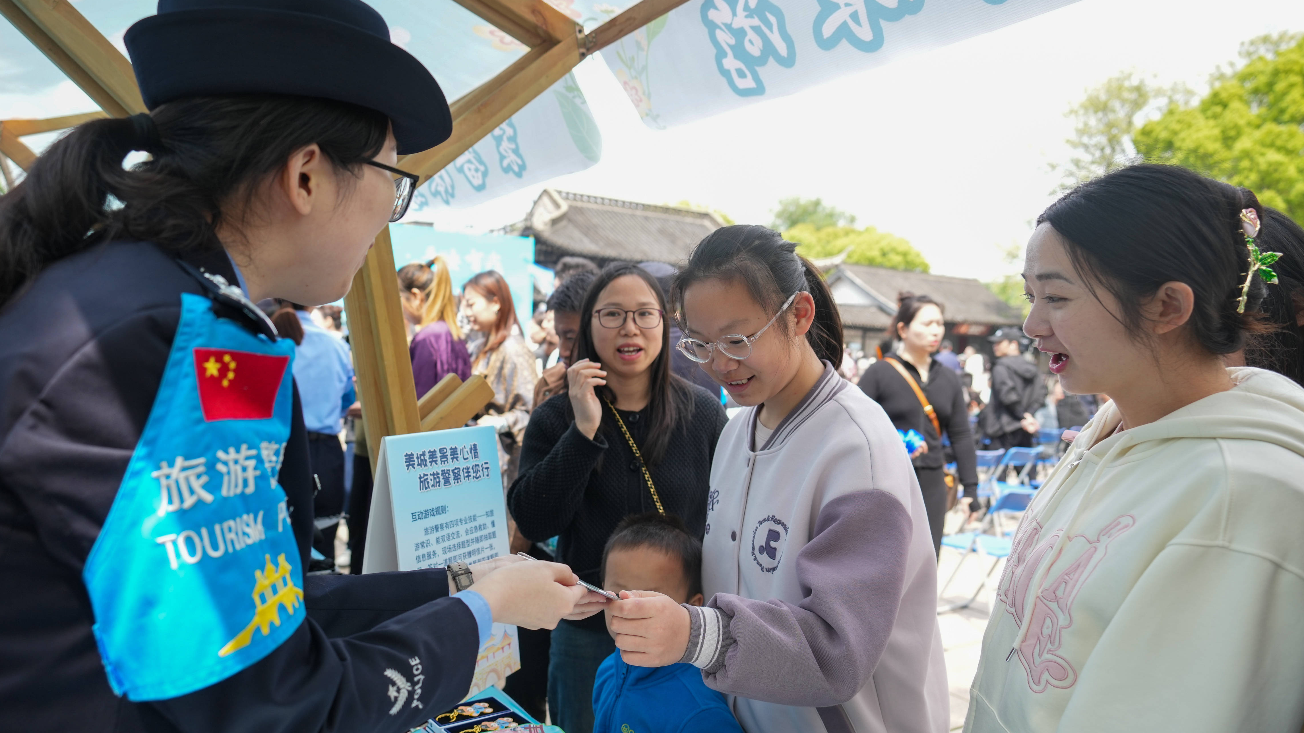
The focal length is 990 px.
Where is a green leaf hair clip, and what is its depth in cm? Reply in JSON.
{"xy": [1255, 258], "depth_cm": 96.9}
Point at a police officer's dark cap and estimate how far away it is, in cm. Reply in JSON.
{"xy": [282, 51], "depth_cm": 79.3}
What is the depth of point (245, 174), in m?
0.790
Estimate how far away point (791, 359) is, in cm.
128.2
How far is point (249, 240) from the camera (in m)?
0.822
